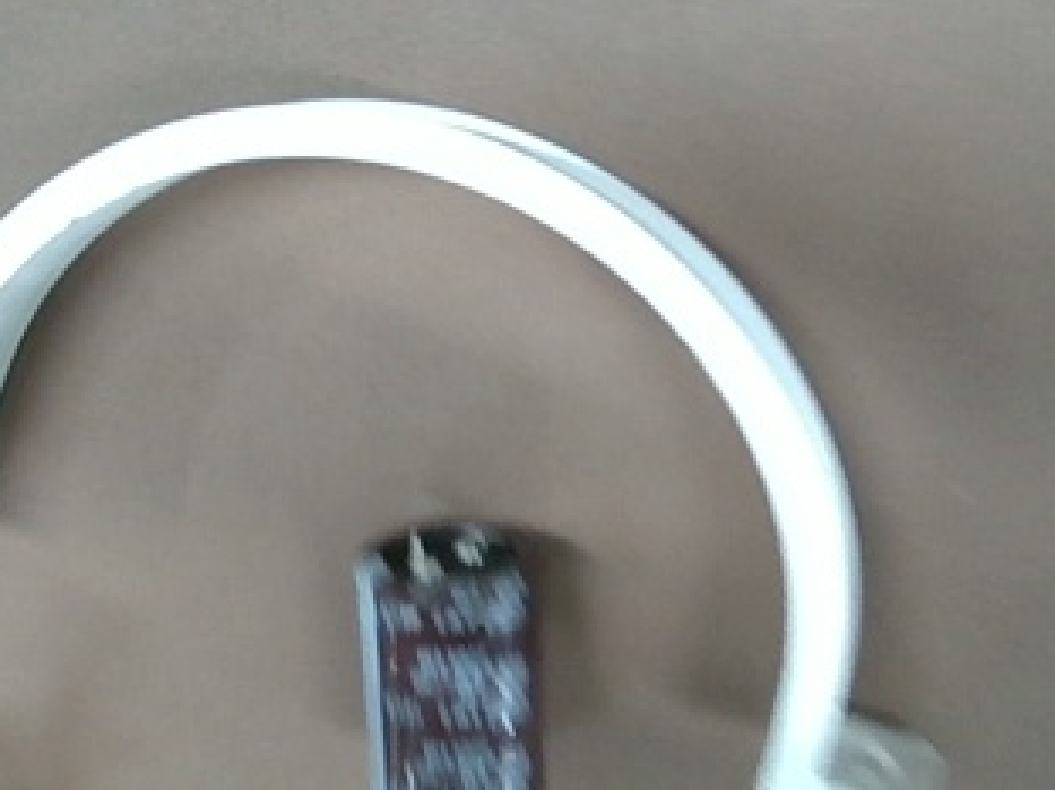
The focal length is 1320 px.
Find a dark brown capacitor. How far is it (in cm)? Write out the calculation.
Pixel: (442, 591)
Endpoints: (368, 692), (537, 680)
Span in pixels = sqrt((537 - 368)^2 + (692 - 680)^2) = 169 px
Real span: about 2.7 cm
Depth = focal length * real span / span in pixels = 1320 * 2.7 / 169 = 21.1 cm
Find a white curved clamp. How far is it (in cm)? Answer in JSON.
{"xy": [856, 784], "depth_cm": 20.2}
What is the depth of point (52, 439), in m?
0.238
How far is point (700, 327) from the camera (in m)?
0.182
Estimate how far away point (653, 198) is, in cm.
20.1
